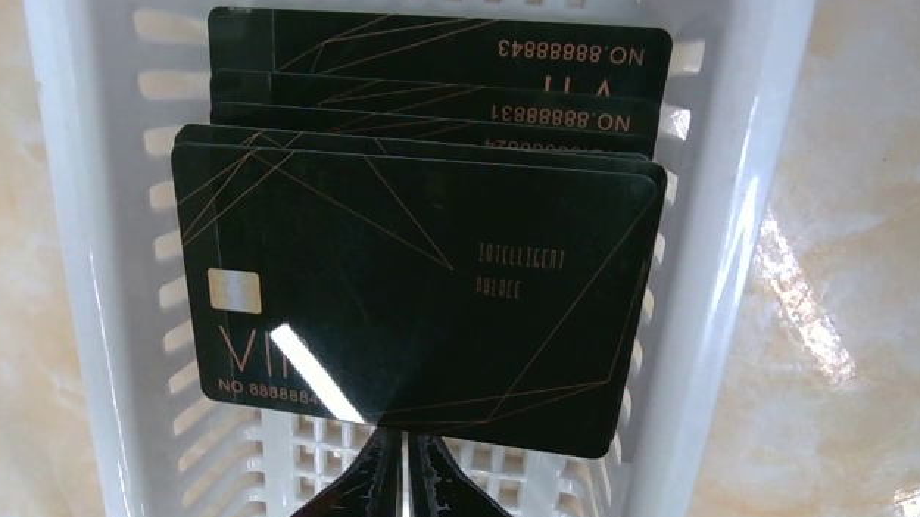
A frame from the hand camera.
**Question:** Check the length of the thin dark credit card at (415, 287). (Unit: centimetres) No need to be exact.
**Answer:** 9

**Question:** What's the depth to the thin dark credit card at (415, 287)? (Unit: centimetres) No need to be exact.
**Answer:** 12

